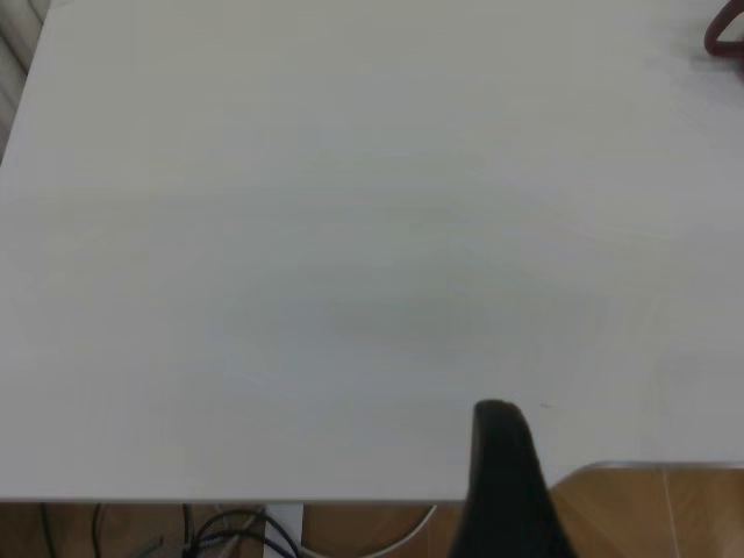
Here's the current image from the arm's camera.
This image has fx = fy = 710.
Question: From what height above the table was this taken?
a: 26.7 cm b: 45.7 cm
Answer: b

